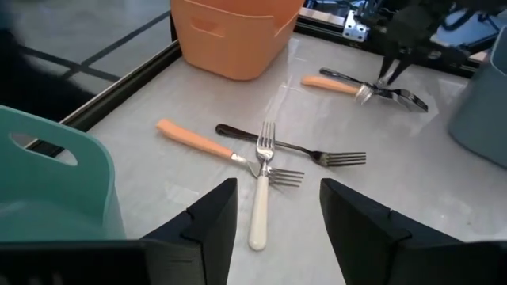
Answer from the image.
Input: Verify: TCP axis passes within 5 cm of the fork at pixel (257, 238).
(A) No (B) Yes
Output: A
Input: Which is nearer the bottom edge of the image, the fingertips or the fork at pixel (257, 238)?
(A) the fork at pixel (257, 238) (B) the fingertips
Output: A
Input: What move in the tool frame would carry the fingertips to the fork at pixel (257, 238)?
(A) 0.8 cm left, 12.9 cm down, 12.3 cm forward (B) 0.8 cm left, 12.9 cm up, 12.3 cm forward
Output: A
